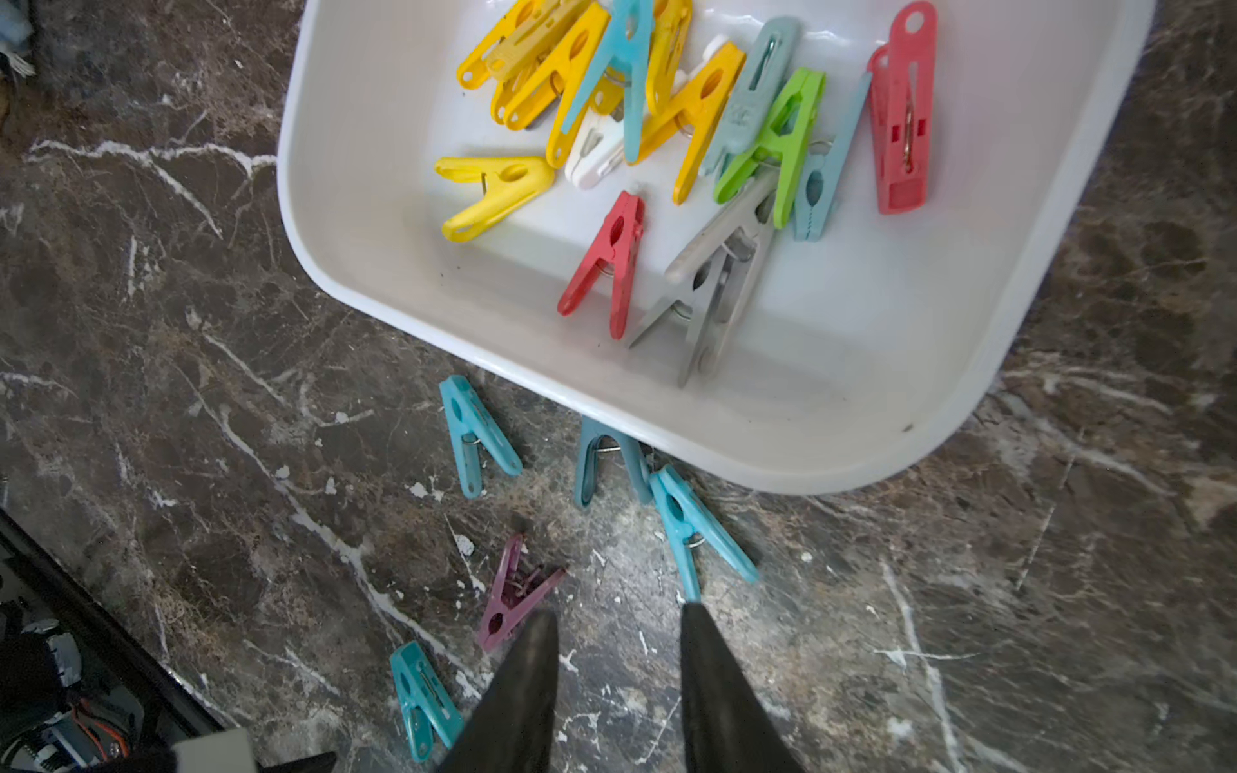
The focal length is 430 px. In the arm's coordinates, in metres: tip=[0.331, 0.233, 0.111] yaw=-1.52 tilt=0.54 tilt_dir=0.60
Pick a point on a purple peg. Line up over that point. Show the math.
Purple peg: at (516, 595)
Going straight down, the gripper lands at: (682, 513)
Gap right in the picture ≈ -0.081 m
Gap up in the picture ≈ -0.046 m
Picture right, in the arm's axes = (cos(yaw), sin(yaw)) = (cos(-1.52), sin(-1.52)) = (0.051, -0.999)
Picture up, in the arm's axes = (-sin(yaw), cos(yaw)) = (0.999, 0.051)
Move = gap right × picture right + gap up × picture up = -0.081 × (0.051, -0.999) + (-0.046) × (0.999, 0.051) = (-0.050, 0.079) m
New position = tip + move = (0.331, 0.233) + (-0.050, 0.079) = (0.281, 0.312) m
Length of the move = √((-0.050)² + 0.079²) = 0.093 m
Lined up before moving (within 0.02 m)? 0.093 ≥ 0.02, so no
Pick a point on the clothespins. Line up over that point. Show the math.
Clothespins: at (696, 134)
Going straight down, the gripper lands at: (682, 513)
Gap right in the picture ≈ 0.005 m
Gap up in the picture ≈ 0.142 m
Picture right, in the arm's axes = (cos(yaw), sin(yaw)) = (cos(-1.52), sin(-1.52)) = (0.051, -0.999)
Picture up, in the arm's axes = (-sin(yaw), cos(yaw)) = (0.999, 0.051)
Move = gap right × picture right + gap up × picture up = 0.005 × (0.051, -0.999) + 0.142 × (0.999, 0.051) = (0.142, 0.002) m
New position = tip + move = (0.331, 0.233) + (0.142, 0.002) = (0.473, 0.235) m
Length of the move = √(0.142² + 0.002²) = 0.142 m
Lined up before moving (within 0.02 m)? 0.142 ≥ 0.02, so no
